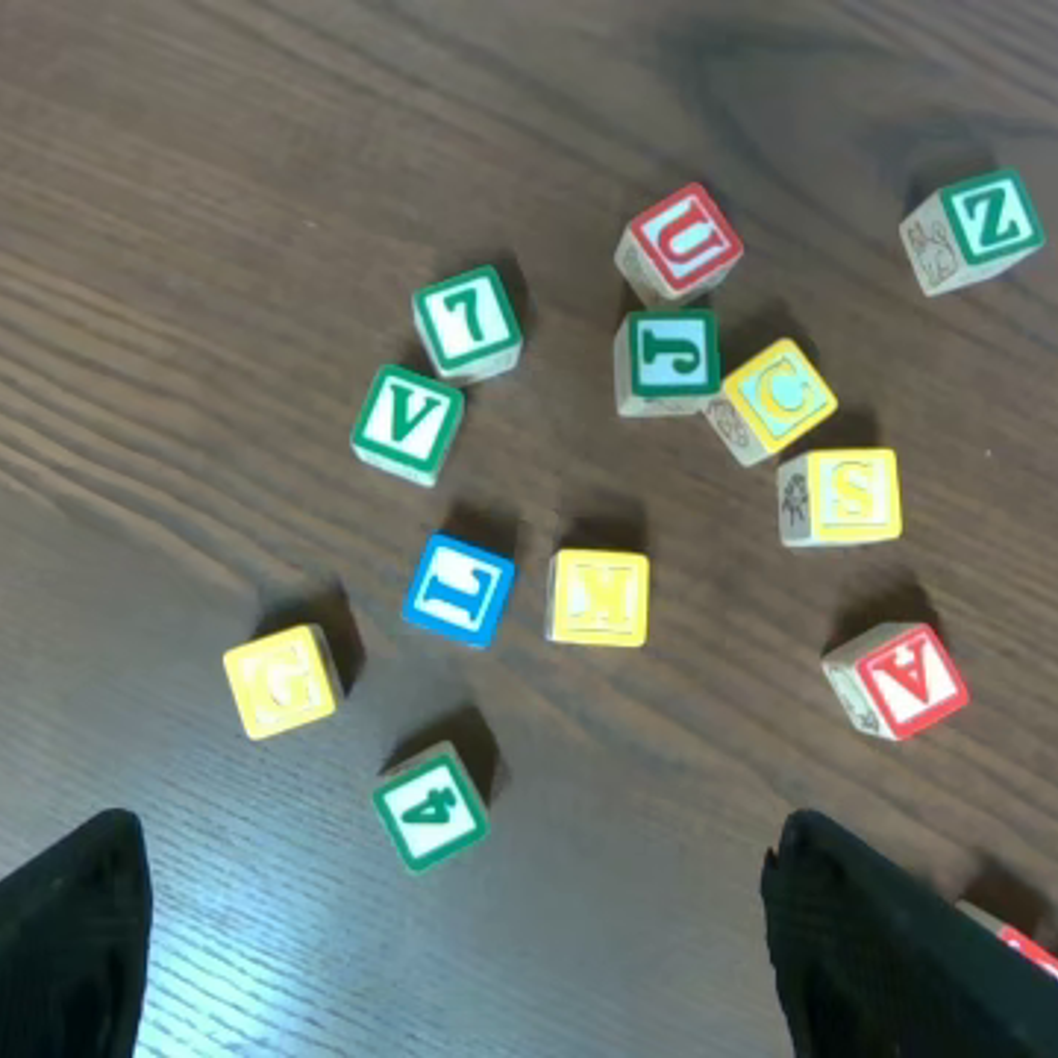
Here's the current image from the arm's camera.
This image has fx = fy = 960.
### Which direction, right or left, would a robot push the pale-yellow-topped cube seen at (283, 686) to get it to the pale yellow cube seen at (839, 486)?
Right.

### Is the pale yellow cube seen at (839, 486) too wide to fit between gripper fingers that open to 50 mm?
No.

### Is the pale-yellow-topped cube seen at (283, 686) narrower than a width of 50 mm?
Yes.

### The pale yellow cube seen at (839, 486) stays where it is. Does the pale-yellow-topped cube seen at (283, 686) need to move up or down in the image to get there?
Up.

